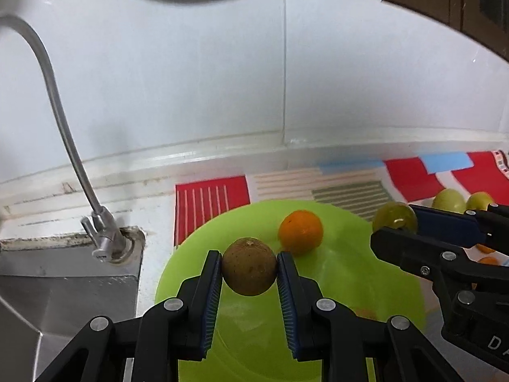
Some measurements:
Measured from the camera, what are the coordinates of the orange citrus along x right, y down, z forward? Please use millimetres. (44, 32, 208)
